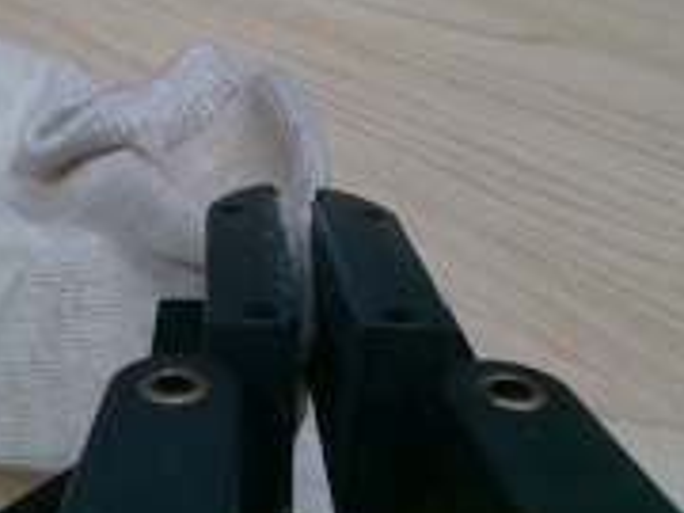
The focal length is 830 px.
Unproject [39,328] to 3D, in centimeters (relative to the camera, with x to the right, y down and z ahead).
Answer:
(-3.9, 0.9, 10.2)

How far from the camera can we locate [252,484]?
7.7 cm

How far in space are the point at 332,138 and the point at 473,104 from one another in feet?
0.127

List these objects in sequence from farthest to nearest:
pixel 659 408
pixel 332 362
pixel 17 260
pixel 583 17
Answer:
pixel 583 17, pixel 659 408, pixel 17 260, pixel 332 362

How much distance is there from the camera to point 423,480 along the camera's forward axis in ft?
0.254

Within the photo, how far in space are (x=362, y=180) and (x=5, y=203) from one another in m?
0.086

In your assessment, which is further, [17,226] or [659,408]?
[659,408]

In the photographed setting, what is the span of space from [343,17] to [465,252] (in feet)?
0.268

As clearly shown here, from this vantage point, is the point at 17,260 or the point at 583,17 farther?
the point at 583,17

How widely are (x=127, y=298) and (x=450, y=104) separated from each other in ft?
0.414

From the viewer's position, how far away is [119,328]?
10.3cm

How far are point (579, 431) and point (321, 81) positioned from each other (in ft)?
0.511

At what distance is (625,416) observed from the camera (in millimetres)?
166

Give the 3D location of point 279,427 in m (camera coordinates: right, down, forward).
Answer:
(-0.006, 0.016, 0.077)

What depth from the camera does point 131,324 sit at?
0.104 metres

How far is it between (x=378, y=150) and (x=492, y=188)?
0.028 m

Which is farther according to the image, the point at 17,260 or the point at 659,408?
the point at 659,408

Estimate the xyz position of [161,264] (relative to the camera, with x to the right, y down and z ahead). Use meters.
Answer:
(-0.025, 0.001, 0.111)

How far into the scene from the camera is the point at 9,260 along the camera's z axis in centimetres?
11.5

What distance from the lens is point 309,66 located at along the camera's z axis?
0.213 metres

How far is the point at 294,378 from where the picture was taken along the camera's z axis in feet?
0.251

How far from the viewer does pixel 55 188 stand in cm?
12.7

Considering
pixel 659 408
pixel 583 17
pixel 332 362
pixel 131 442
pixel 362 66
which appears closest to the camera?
pixel 131 442
